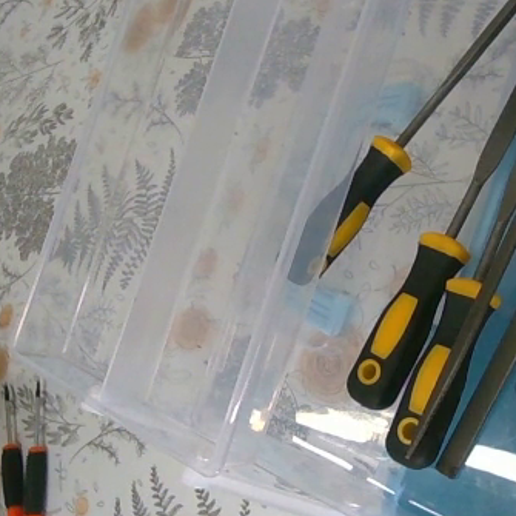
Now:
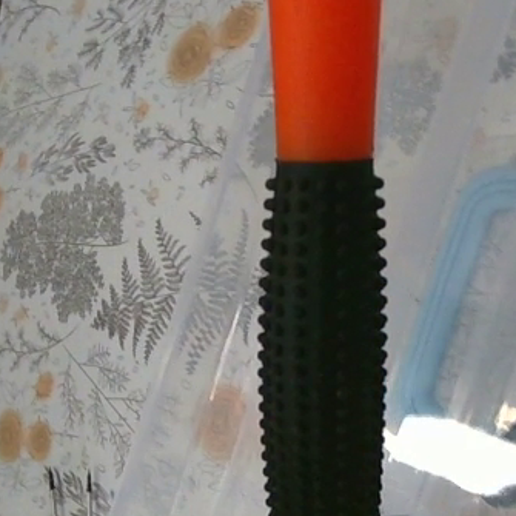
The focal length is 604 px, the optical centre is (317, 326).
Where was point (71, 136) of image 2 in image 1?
[38, 105]
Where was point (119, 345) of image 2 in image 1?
[68, 272]
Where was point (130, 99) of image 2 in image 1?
[87, 70]
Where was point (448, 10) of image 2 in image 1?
out of view
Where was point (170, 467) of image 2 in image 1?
[104, 366]
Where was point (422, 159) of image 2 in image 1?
[305, 94]
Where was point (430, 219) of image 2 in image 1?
[308, 140]
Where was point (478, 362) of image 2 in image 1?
hidden
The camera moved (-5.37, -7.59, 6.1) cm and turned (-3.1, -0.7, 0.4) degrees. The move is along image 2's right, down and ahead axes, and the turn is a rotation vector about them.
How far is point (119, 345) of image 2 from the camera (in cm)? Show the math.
Match in image 1: (68, 272)
Lens distortion: small
Corrected for the turn = (68, 272) rotated by (3.1, 0.7, -0.4) degrees = (75, 241)
Disparity in y = 241 − 345 = -104 px
Pixels from centre = 241 − 326 = -85 px
Depth = (focal length × move down − pixels from centre × move ahead) / disparity = (604 × (-7.59) − (-85) × 6.1) / (-104) = (-4584.36 − (-518.5)) / (-104) = -4065.86 / (-104) = 39.1 cm
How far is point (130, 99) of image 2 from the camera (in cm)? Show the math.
Match in image 1: (87, 70)
Lens distortion: small
Corrected for the turn = (87, 70) rotated by (3.1, 0.7, -0.4) degrees = (88, 33)
Disparity in y = 33 − 99 = -66 px
Pixels from centre = 33 − 326 = -293 px
Depth = (focal length × move down − pixels from centre × move ahead) / disparity = (604 × (-7.59) − (-293) × 6.1) / (-66) = (-4584.36 − (-1787.3)) / (-66) = -2797.06 / (-66) = 42.4 cm
